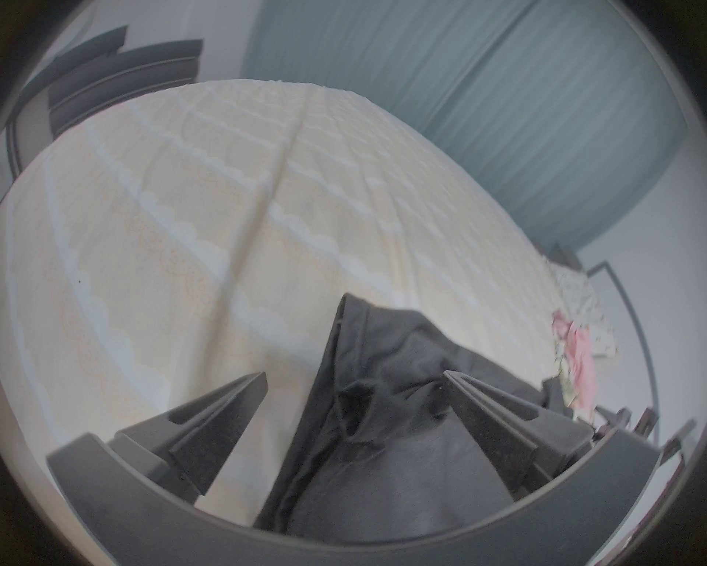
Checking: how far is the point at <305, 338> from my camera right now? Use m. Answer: 0.112 m
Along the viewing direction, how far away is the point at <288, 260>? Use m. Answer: 0.131 m
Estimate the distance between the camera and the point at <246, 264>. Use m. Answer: 0.114 m
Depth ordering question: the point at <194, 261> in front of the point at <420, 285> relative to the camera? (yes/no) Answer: yes
